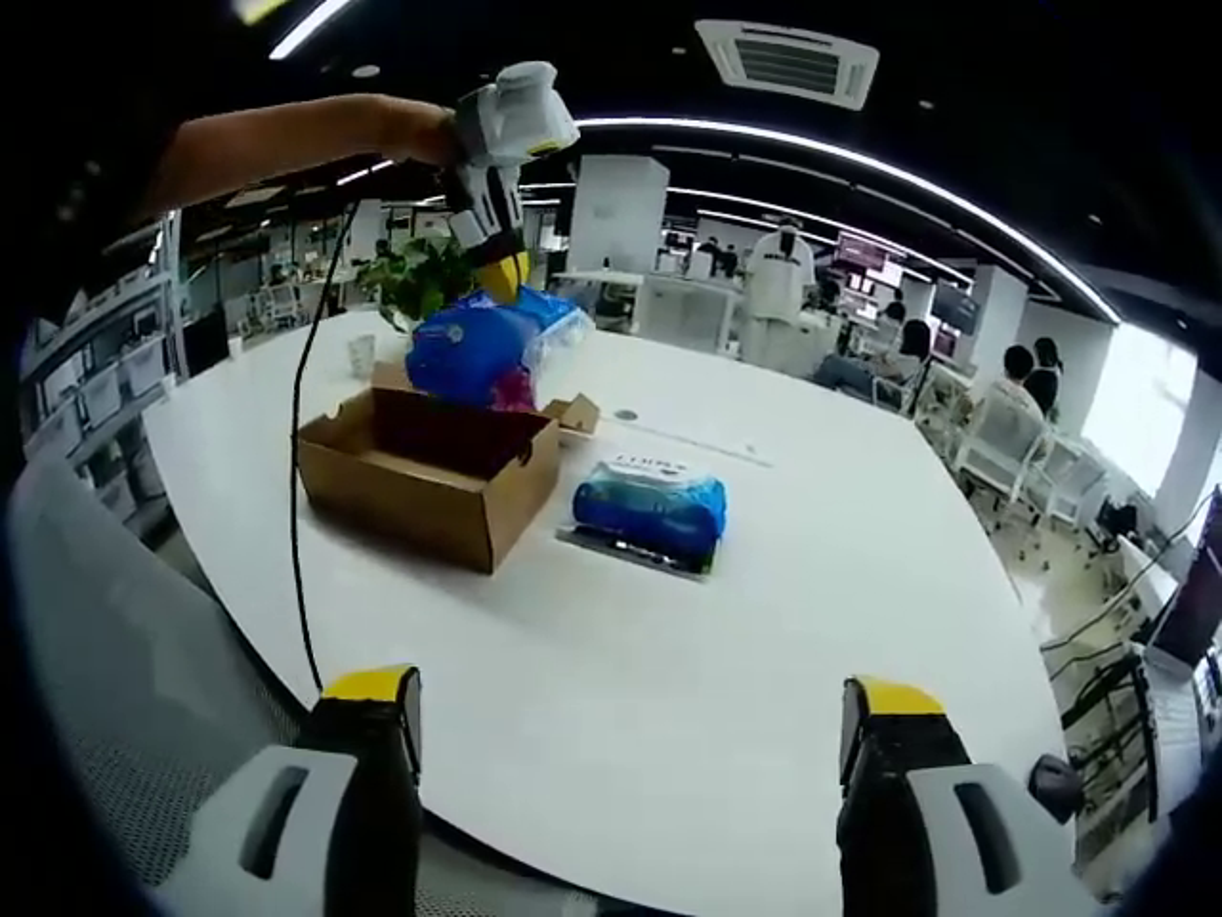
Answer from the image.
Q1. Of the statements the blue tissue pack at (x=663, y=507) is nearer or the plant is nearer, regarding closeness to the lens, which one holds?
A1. The blue tissue pack is nearer.

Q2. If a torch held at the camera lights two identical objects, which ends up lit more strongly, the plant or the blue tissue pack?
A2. The blue tissue pack.

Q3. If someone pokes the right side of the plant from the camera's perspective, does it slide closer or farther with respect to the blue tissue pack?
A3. Farther.

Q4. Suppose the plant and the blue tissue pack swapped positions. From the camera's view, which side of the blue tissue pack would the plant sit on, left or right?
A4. Right.

